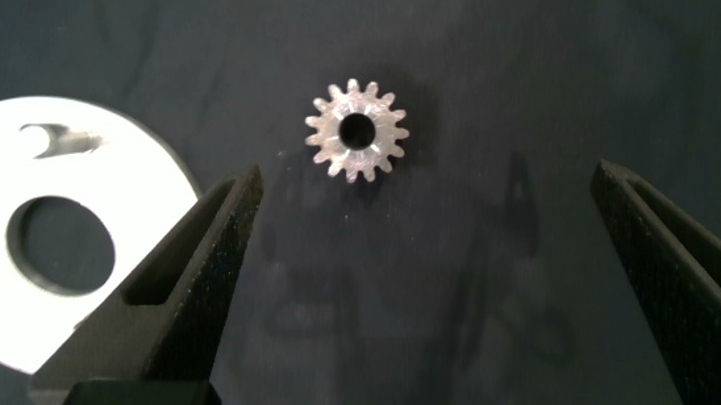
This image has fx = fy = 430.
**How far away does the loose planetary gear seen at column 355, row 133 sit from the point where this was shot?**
18.7 centimetres.

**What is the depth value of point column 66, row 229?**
Its depth is about 21.4 centimetres.

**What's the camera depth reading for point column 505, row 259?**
About 20.8 centimetres.

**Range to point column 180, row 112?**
Point column 180, row 112 sits about 20.0 centimetres away.

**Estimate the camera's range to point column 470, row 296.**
21.3 centimetres.

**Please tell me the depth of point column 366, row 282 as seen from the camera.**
I'd say 21.4 centimetres.

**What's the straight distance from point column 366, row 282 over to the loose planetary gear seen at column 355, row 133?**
Roughly 7.5 centimetres.

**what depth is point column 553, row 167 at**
19.6 centimetres from the camera.

